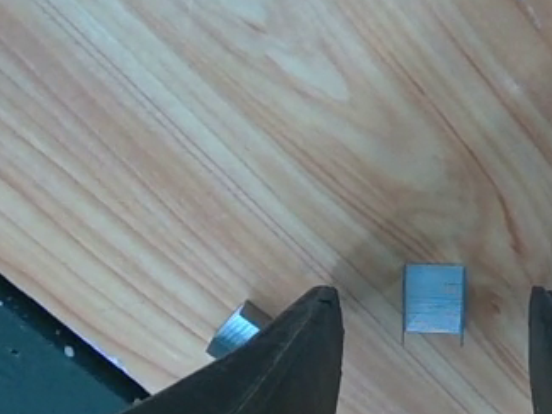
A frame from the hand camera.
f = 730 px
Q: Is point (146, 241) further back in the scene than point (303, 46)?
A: Yes
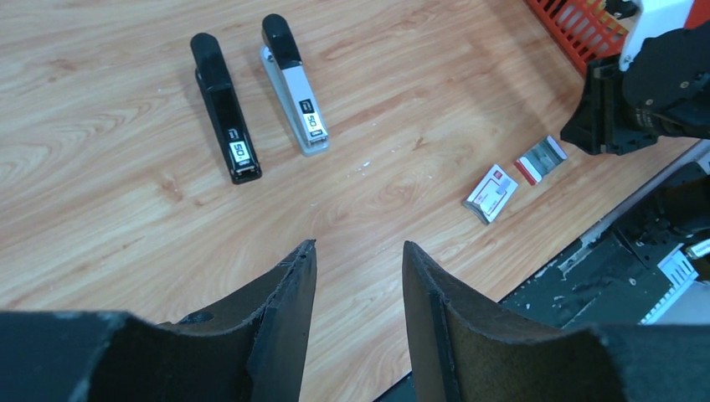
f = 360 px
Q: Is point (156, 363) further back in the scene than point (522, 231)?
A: No
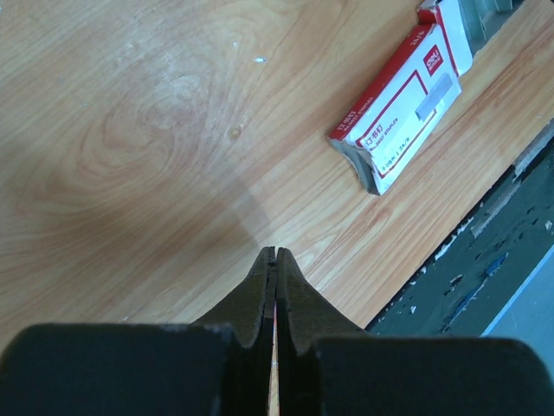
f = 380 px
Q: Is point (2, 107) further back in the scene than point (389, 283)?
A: No
